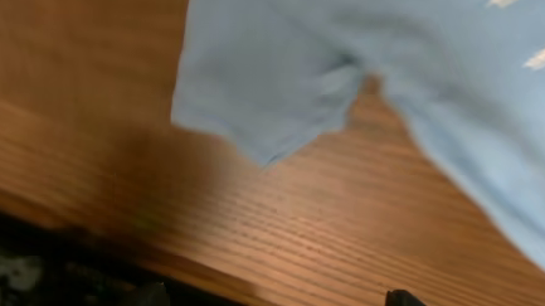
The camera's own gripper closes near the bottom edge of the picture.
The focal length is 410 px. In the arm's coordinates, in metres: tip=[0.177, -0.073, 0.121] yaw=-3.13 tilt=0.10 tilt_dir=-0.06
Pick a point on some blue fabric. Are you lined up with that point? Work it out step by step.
Blue fabric: at (521, 51)
Spot straight below the gripper: (302, 115)
Offset right in the picture ≈ 0.101 m
Offset up in the picture ≈ 0.036 m
Picture right, in the arm's axes = (cos(yaw), sin(yaw)) = (cos(-3.13), sin(-3.13)) = (-1.000, -0.012)
Picture up, in the arm's axes = (-sin(yaw), cos(yaw)) = (0.012, -1.000)
Move = offset right * picture right + offset up * picture up = 0.101 * (-1.000, -0.012) + 0.036 * (0.012, -1.000) = (-0.101, -0.037) m
Goal = tip + move = (0.177, -0.073) + (-0.101, -0.037) = (0.076, -0.110) m
Distance to move = sqrt((-0.101)^2 + (-0.037)^2) = 0.108 m
Lined up (within 0.02 m)? 0.108 >= 0.02, so no
